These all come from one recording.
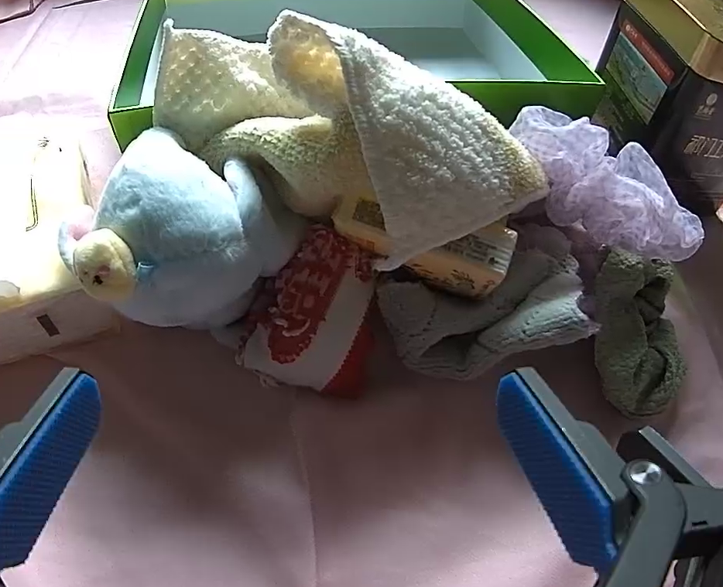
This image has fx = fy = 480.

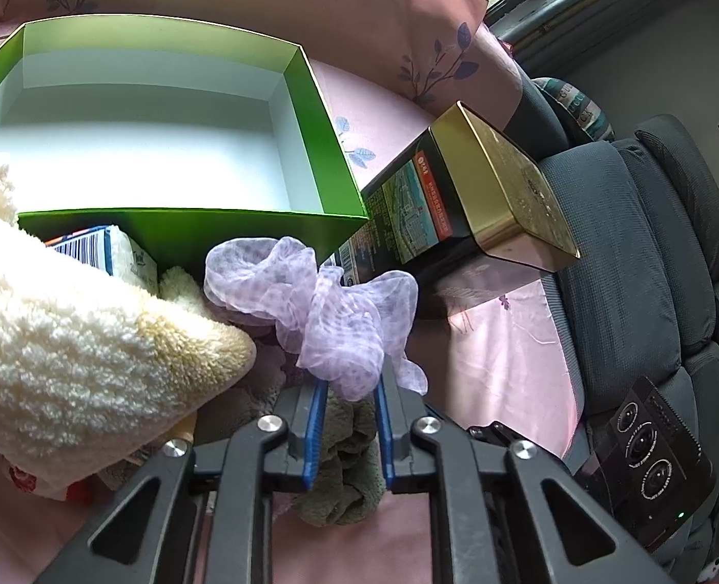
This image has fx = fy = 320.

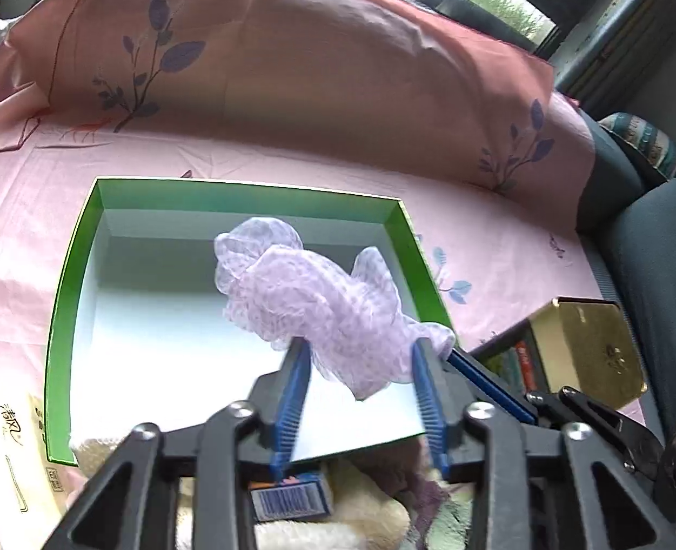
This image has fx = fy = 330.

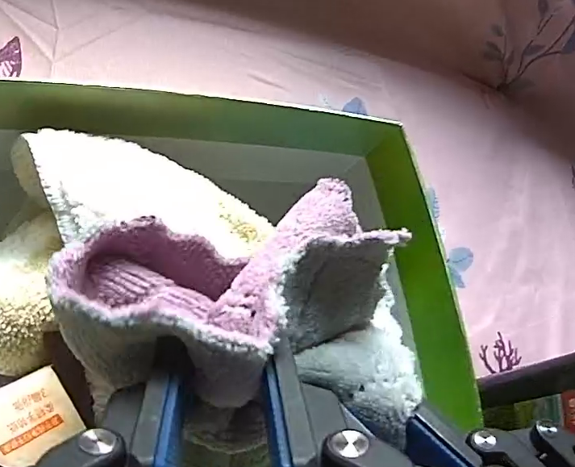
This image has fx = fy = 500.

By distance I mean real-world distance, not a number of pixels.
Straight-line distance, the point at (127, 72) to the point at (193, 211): 0.142 m.
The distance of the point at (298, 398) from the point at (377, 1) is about 0.392 m.
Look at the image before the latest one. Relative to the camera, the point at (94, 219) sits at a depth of 0.202 m.
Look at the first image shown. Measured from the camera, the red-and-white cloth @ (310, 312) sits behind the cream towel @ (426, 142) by 0.041 m.
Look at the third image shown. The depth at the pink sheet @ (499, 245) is 0.434 m.
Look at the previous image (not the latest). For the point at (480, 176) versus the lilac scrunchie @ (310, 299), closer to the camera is the lilac scrunchie @ (310, 299).
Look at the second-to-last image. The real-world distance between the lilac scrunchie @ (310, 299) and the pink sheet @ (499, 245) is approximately 0.399 m.
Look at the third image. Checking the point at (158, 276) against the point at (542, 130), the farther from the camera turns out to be the point at (542, 130).
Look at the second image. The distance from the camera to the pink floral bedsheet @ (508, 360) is 0.348 m.
